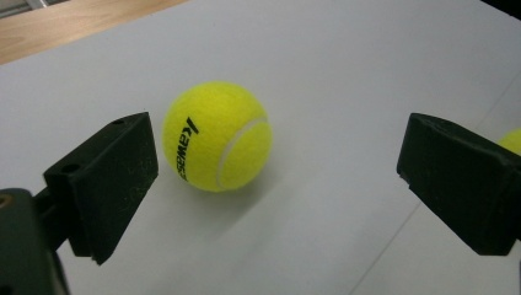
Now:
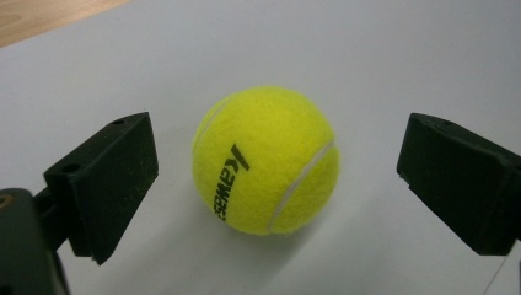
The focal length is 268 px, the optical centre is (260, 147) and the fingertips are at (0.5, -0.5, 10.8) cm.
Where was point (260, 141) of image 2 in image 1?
[206, 114]
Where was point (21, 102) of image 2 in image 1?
[25, 105]
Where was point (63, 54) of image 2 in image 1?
[61, 67]
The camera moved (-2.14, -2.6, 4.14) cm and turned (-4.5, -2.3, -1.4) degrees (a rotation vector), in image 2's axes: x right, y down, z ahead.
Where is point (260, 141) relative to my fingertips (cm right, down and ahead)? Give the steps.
Match in image 1: (206, 114)
Lens distortion: small
Corrected for the turn = (206, 114) rotated by (4.5, 2.3, 1.4) degrees = (218, 92)
Parallax in y = 92 - 141 = -49 px
Pixels from centre = 92 - 147 = -55 px
Depth = (focal length · move down - pixels from centre · move ahead) / parallax = (268 · (-2.6) - (-55) · 4.14) / (-49) = (-696.8 - (-227.7)) / (-49) = -469.1 / (-49) = 9.6 cm
Right of the camera = (x - centre x) · depth / focal length = (260 - 260) · 9.6 / 268 = 0.0 cm
Down from the camera = (y - centre y) · depth / focal length = (141 - 147) · 9.6 / 268 = -0.2 cm
From the fingertips = (right, down, depth) - fingertips = (0.0, -0.2, 9.6) - (0.5, -0.5, 10.8) = (-0.5, 0.3, -1.2) cm
Between the fingers? yes
